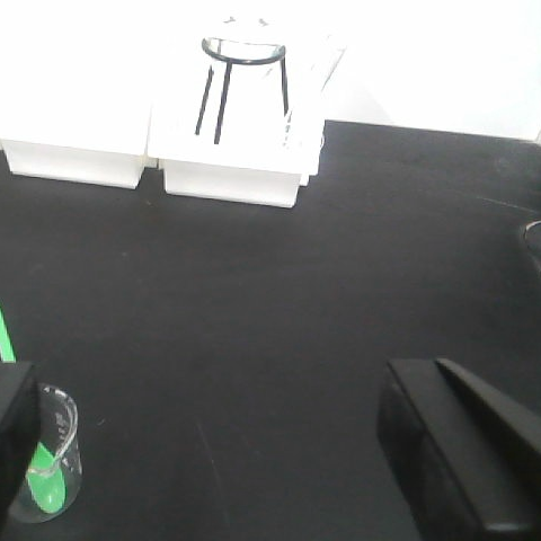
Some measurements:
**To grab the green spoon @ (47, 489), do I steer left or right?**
Pretty sure it's left.

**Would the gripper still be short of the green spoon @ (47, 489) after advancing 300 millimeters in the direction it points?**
No.

